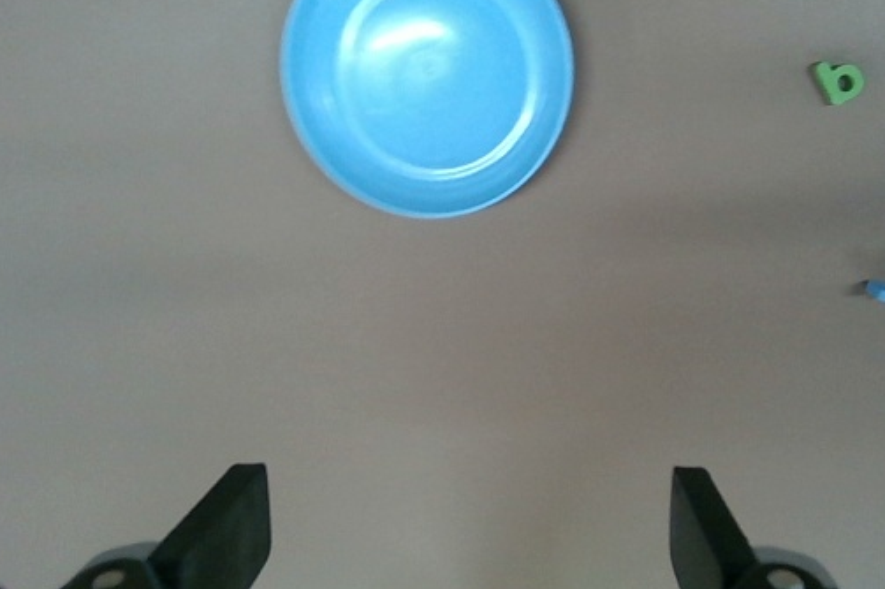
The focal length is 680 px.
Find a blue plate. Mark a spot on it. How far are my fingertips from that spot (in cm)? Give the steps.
Where the fingertips would meet: at (469, 505), depth ~ 16.4 cm
Blue plate: at (426, 55), depth ~ 47.9 cm
Forward = object depth - fingertip depth = 47.9 - 16.4 = 31.5 cm
Right of the fingertips ~ -5.0 cm
Down from the fingertips ~ -19.8 cm
Distance = sqrt(forward**2 + right**2 + down**2) = sqrt(31.5**2 + (-5.0)**2 + (-19.8)**2) = 37.5 cm
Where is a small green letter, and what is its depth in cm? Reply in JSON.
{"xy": [841, 83], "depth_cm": 47.1}
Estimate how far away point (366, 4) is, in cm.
47.0
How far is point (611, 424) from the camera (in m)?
0.563
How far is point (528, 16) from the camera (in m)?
0.459
